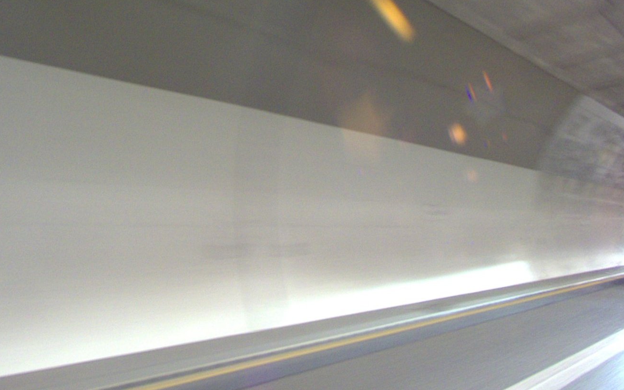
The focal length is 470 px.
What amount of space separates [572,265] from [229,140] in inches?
509

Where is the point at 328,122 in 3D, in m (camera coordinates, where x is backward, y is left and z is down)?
(-7.63, -0.25, -1.10)

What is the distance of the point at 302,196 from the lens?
24.3 ft

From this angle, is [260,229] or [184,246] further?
[260,229]

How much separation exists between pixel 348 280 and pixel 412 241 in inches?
86.6

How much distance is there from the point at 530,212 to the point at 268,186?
9.41 metres

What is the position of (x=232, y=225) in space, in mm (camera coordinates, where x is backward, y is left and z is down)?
(-6401, 1091, 396)

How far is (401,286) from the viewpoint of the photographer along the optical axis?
28.8 feet

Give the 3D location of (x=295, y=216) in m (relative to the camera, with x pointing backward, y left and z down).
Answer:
(-7.27, 0.26, 0.32)

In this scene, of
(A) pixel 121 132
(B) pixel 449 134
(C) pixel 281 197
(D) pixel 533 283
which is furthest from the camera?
(D) pixel 533 283

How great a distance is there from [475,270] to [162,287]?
767cm

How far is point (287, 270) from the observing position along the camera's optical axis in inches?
273

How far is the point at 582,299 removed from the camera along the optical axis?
10.2 m

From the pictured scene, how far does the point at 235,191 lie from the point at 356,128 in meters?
2.65

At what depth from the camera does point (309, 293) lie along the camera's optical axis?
23.3ft

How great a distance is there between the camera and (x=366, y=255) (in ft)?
27.4

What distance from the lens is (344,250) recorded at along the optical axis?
797 cm

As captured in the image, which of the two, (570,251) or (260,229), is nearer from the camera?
(260,229)

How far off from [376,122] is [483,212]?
470cm

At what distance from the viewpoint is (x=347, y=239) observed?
8046mm

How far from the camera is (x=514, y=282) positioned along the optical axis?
11.8 metres

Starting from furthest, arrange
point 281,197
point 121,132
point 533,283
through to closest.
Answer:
point 533,283
point 281,197
point 121,132

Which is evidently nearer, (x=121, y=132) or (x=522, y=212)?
(x=121, y=132)
